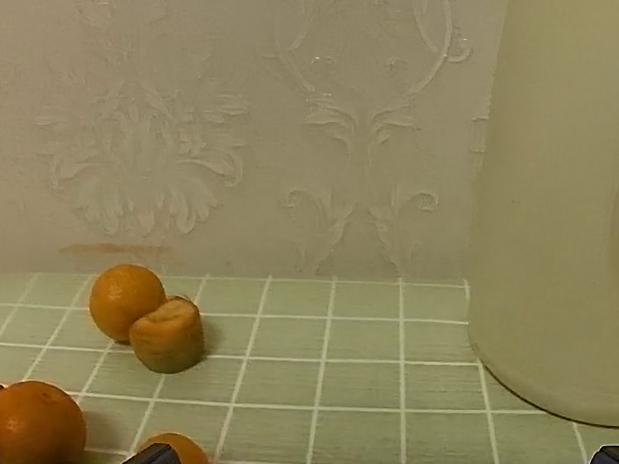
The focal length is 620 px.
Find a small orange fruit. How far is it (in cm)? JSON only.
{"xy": [168, 336], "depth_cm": 27.4}
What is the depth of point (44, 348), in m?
0.293
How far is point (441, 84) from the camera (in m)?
0.317
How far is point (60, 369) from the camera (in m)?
0.279
